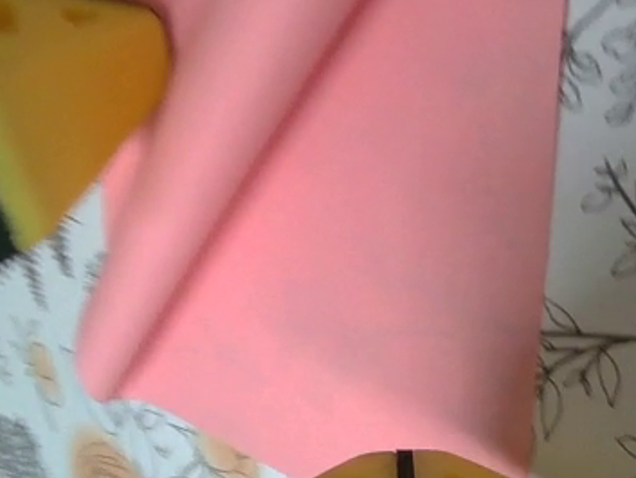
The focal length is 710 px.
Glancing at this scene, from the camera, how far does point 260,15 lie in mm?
94

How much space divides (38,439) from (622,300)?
7.01 inches

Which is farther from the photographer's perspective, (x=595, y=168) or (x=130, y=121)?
(x=130, y=121)

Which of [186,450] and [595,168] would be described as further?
[186,450]

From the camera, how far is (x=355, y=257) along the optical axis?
0.356 feet

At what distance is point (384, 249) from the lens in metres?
0.104

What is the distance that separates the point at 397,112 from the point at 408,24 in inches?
0.47

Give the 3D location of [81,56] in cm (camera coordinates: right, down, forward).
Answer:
(-3.4, -2.6, 10.4)

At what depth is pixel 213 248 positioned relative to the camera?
131mm

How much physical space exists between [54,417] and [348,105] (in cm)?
13.9

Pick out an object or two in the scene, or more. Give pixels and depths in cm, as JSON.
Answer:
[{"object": "sheet", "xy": [354, 239], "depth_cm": 10.8}]

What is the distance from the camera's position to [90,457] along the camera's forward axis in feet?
0.620

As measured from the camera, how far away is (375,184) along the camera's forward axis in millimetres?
102

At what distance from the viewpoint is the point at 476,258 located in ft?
0.308

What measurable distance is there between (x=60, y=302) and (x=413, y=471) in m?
0.122

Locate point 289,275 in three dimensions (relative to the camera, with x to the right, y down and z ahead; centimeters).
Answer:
(-0.5, 0.6, 11.9)

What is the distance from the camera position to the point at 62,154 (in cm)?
10.9

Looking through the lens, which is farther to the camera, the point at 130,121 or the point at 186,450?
the point at 186,450
